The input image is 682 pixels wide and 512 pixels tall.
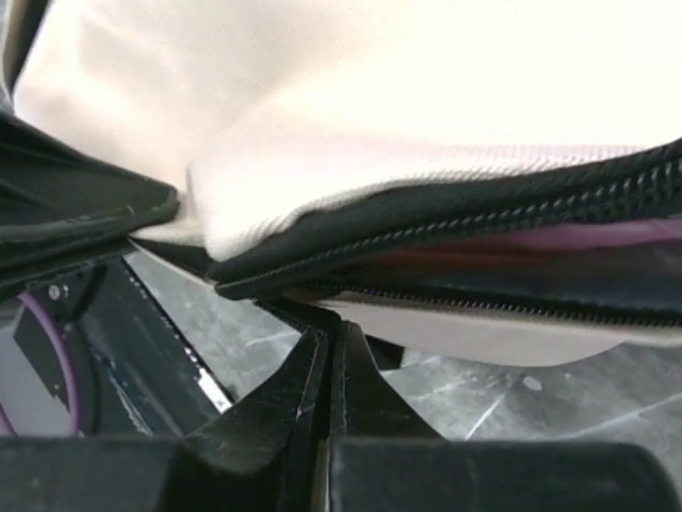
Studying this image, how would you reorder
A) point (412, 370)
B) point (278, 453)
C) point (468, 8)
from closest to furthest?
point (278, 453) < point (468, 8) < point (412, 370)

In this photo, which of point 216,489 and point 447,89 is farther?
point 447,89

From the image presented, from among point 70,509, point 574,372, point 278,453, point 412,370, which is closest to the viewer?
point 70,509

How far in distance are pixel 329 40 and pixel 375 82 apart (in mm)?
18

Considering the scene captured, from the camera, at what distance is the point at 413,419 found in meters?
0.08

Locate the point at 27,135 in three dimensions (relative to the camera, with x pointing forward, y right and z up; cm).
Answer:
(16.5, -8.8, 3.4)

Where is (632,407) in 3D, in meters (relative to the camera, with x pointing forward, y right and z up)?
(0.228, 0.117, -0.061)

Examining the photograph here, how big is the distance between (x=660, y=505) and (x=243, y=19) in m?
0.16

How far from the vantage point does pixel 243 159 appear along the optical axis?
0.15 meters

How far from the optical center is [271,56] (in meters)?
0.16

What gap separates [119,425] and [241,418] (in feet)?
1.12

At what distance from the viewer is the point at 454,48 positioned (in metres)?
0.14

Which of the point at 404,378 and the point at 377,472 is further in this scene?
the point at 404,378

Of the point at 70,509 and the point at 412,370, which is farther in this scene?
the point at 412,370

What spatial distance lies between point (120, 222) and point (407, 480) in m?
0.15

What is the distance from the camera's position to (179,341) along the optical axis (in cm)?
35.9

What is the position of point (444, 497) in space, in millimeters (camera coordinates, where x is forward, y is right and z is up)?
(31, 6, -13)

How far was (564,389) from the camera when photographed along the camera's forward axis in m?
0.24

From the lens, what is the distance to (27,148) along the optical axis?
166 millimetres

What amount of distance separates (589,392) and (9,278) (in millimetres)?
213

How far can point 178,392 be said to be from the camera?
360mm

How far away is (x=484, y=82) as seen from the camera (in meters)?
0.13

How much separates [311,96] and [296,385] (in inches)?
3.38
